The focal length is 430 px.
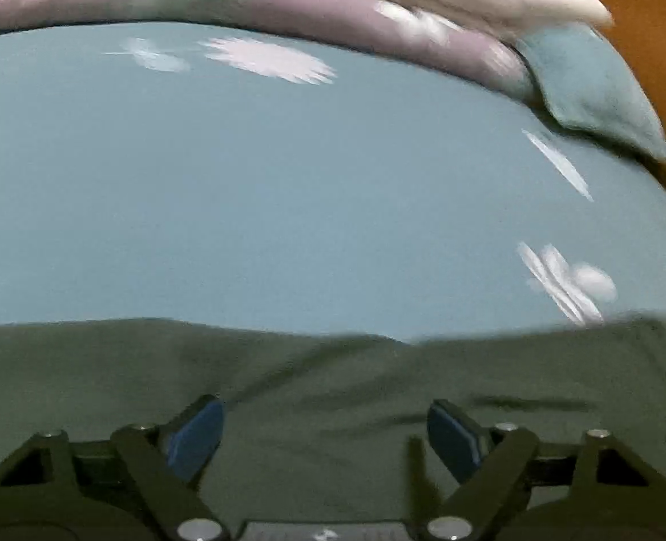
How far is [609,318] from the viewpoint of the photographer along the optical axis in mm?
285

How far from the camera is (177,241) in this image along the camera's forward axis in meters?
0.20

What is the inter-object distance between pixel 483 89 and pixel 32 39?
669mm

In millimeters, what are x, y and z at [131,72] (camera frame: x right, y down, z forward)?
(-177, -181, 321)

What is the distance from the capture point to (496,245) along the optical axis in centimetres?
29.5

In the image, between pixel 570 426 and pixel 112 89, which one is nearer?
pixel 570 426

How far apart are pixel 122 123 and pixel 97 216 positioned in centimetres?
10.3

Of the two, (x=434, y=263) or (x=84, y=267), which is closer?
(x=84, y=267)

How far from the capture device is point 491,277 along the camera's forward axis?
0.27 m

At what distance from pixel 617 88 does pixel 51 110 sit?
0.86 meters

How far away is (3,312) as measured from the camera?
141 mm

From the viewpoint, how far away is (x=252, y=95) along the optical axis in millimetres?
342

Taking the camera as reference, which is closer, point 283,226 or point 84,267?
point 84,267

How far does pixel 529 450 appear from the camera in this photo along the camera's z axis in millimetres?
84

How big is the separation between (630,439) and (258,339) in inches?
8.98

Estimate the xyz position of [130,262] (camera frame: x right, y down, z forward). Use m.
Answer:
(-0.094, -0.005, 0.182)

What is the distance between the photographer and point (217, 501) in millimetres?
120

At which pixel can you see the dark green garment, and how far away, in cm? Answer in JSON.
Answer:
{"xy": [301, 376], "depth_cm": 16.4}
